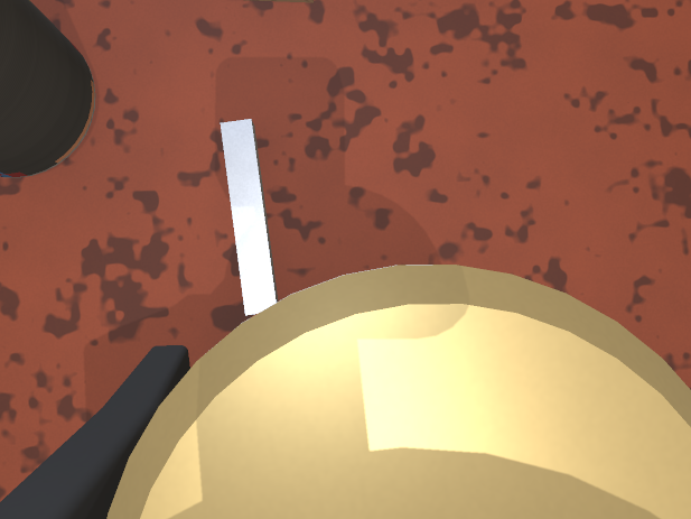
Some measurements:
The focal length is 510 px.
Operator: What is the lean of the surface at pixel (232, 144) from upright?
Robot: approx. 90°
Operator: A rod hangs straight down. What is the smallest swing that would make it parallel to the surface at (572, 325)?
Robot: approx. 45°
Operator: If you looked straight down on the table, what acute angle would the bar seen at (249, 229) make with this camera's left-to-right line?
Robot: approx. 82°
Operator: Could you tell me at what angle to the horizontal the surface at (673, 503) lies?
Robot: approx. 0°
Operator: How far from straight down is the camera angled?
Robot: approx. 5°
